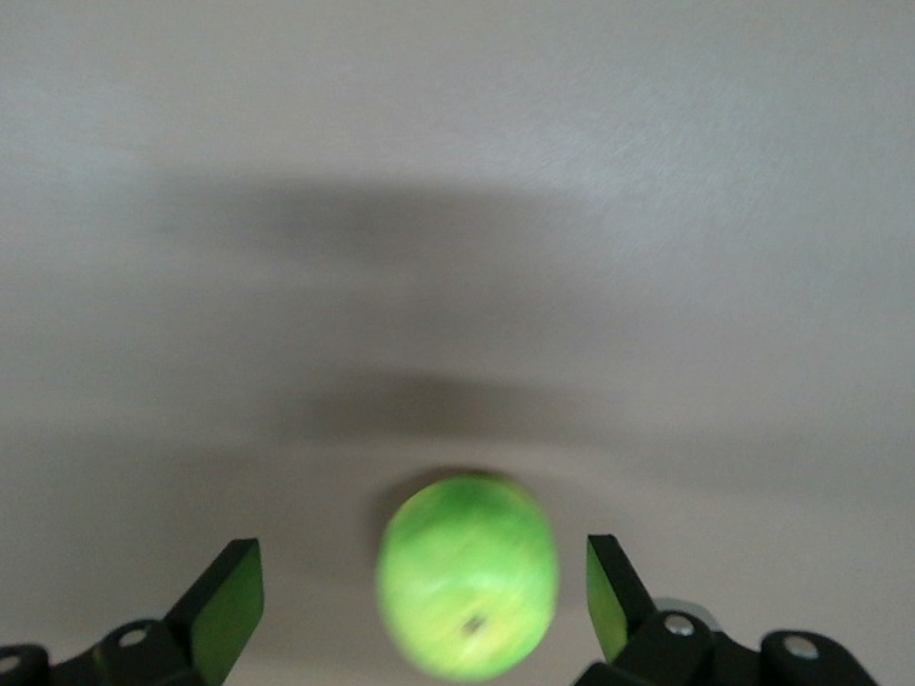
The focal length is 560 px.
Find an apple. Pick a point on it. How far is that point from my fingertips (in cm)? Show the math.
Where the fingertips would meet: pixel (424, 546), depth ≈ 16.4 cm
Apple: pixel (465, 575), depth ≈ 21.7 cm
Forward = object depth − fingertip depth = 21.7 − 16.4 = 5.3 cm
Right of the fingertips ≈ 1.3 cm
Down from the fingertips ≈ 3.1 cm
Distance = √(forward² + right² + down²) = √(5.3² + 1.3² + 3.1²) = 6.3 cm
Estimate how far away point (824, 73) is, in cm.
21.6
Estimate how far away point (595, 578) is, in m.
0.138
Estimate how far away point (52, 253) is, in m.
0.261
